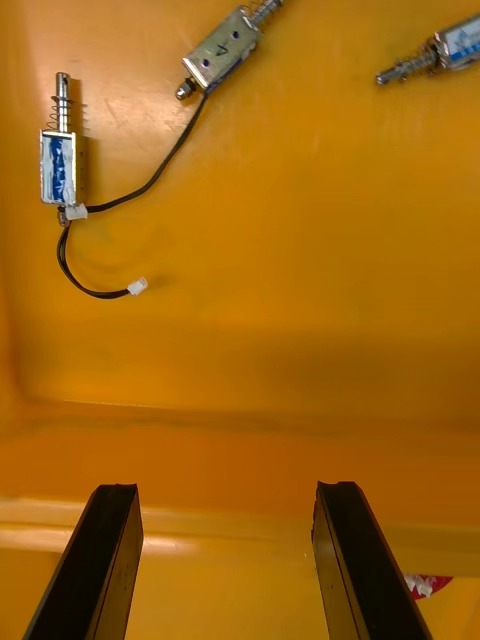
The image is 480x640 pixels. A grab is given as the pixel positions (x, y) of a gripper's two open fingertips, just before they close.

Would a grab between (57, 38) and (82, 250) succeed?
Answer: Yes

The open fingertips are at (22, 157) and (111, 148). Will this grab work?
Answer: Yes

